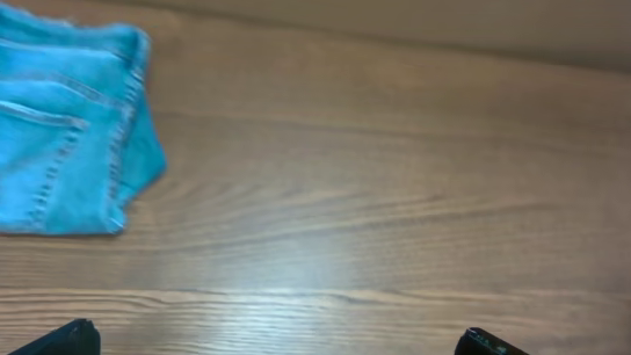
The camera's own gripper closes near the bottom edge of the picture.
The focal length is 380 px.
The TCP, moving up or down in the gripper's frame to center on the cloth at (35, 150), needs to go 1.5 inches down.
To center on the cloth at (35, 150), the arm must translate left.
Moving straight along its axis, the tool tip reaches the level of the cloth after 10.9 inches.
